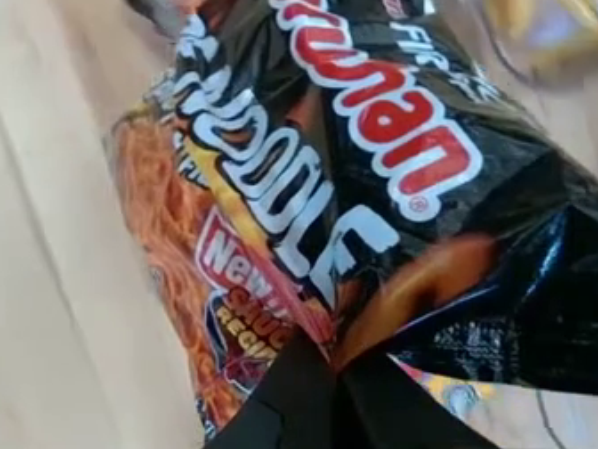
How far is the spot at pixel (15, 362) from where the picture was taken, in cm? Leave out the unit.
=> 29.2
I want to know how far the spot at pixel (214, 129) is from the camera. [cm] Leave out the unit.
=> 12.1
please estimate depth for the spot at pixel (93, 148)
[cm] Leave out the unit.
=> 30.0
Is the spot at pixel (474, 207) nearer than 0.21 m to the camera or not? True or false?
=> true
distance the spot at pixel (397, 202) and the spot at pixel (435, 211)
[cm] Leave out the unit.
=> 0.6
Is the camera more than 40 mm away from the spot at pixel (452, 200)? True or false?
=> true
